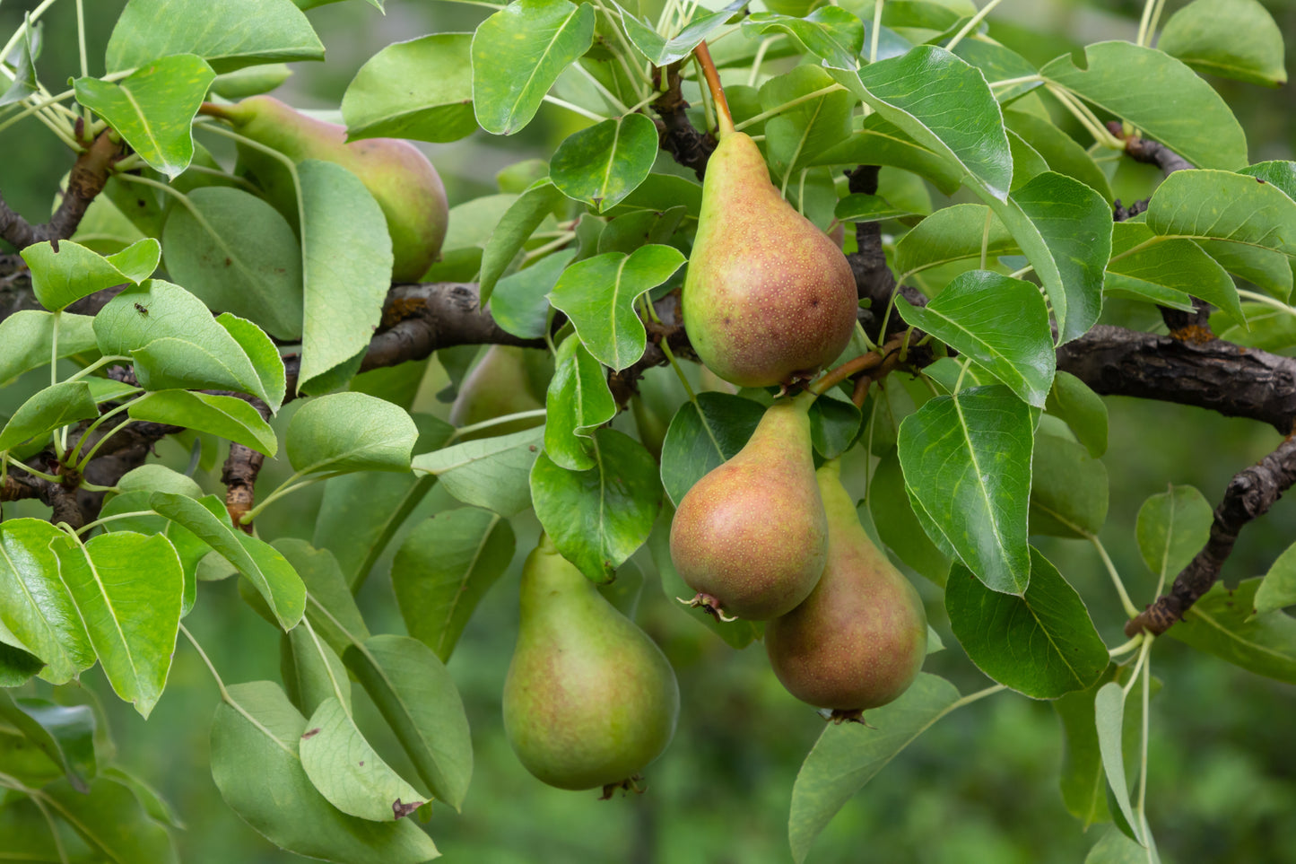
**For the log: distance between the pear stem at (716, 90) and the drooping pear at (763, 278) in millimetres?**
About 84 millimetres.

**For the log: distance between the pear fruit at (582, 684) and the green leaf at (341, 266) in millimetres?**
About 163 millimetres.

**For the log: distance between pixel (721, 260) and pixel (1141, 373) in millimetres?**
About 214 millimetres.

**For the log: distance between pixel (573, 731) and pixel (579, 181) in millimetres?**
About 182 millimetres.

**Is the drooping pear at (763, 278) less than 180 millimetres away from where the picture was taken?**
No.

**Please tell me the depth of the pear stem at (716, 90) as seen from the camera. I need it in millimetres.**
About 496 millimetres.

